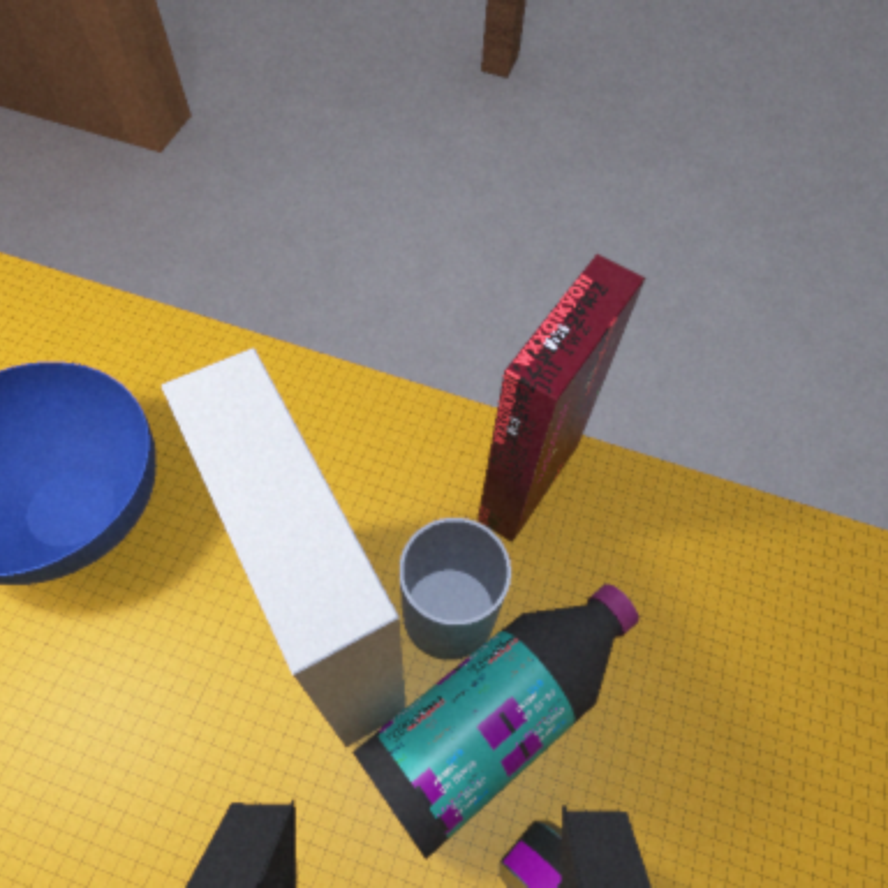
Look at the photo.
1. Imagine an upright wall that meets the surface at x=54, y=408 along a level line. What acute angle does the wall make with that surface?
32°
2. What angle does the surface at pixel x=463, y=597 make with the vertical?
90°
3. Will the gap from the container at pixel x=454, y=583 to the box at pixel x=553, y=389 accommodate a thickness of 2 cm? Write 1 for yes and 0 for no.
1
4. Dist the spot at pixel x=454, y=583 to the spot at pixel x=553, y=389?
19 cm
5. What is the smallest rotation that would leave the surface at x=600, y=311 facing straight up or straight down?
1°
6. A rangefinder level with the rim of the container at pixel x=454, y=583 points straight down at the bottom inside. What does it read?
8 cm
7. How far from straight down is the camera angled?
29°
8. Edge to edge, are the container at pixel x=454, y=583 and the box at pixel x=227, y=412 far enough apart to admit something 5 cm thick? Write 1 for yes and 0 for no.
0
